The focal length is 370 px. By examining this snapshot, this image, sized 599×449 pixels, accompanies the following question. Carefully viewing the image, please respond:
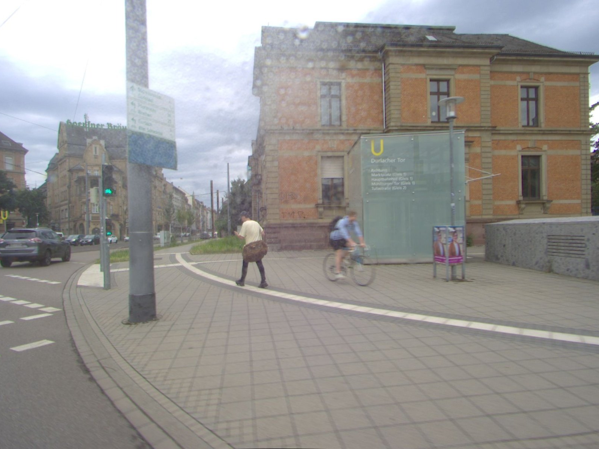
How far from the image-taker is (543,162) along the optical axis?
2334 cm

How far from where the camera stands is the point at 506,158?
75.0 feet

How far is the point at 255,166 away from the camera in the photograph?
49.9 m

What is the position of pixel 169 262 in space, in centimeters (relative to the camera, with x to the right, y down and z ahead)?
(-574, 160, 1589)

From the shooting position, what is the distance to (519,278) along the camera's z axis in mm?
8990

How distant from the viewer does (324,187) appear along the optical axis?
1025 inches

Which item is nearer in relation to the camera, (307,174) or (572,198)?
(307,174)

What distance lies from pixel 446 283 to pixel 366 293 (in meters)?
2.31

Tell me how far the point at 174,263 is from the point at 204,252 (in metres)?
5.28

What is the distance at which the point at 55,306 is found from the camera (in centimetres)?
727

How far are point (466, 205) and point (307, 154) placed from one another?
10.4 metres

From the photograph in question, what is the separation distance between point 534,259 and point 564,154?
56.1 feet

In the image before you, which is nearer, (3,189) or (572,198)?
(572,198)

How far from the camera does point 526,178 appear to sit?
25555 millimetres

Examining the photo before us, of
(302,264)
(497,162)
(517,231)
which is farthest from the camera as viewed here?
(497,162)

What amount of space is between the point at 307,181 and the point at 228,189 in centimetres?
4523

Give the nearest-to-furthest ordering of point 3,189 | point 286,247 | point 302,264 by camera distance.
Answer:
point 302,264 < point 286,247 < point 3,189

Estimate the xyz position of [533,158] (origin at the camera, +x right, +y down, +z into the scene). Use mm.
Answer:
(14394, -3900, 23723)

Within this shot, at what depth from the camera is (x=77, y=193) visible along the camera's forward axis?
73531mm

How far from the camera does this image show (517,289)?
7624 mm

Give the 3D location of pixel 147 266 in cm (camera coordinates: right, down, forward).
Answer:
(-254, 67, 596)

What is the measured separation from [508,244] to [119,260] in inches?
656
